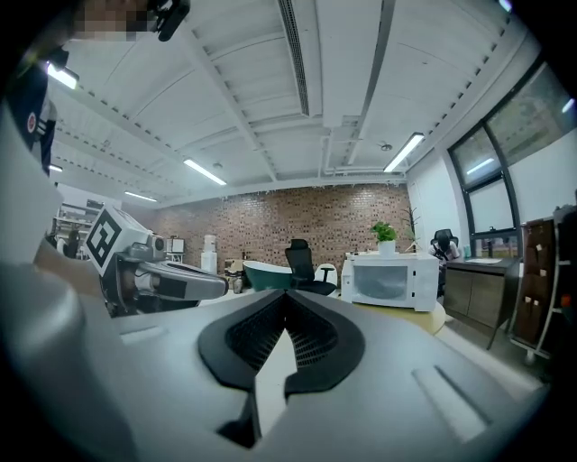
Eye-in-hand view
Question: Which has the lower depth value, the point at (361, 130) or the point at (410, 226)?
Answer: point at (361, 130)

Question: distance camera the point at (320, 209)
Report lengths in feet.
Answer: 10.6

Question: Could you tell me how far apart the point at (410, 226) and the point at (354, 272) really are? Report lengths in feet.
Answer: 10.9

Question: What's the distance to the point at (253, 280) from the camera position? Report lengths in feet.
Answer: 8.6

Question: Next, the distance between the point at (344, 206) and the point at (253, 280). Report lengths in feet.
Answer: 8.7

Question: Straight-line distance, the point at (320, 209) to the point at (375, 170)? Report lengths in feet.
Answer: 5.3

